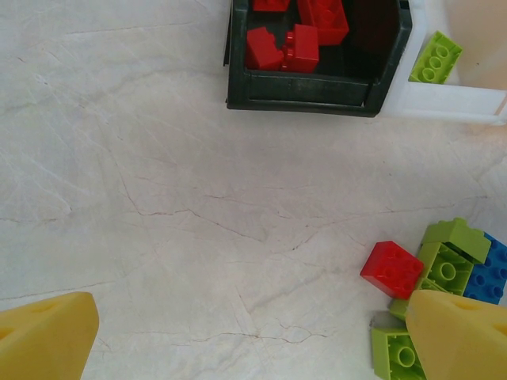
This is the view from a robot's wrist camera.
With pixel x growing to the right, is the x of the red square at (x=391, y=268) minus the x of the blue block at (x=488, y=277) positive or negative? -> Negative.
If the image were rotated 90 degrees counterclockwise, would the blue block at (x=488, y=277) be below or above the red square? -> Above.
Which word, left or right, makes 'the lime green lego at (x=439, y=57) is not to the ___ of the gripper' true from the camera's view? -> Left.
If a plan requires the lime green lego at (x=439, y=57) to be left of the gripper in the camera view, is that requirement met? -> No.
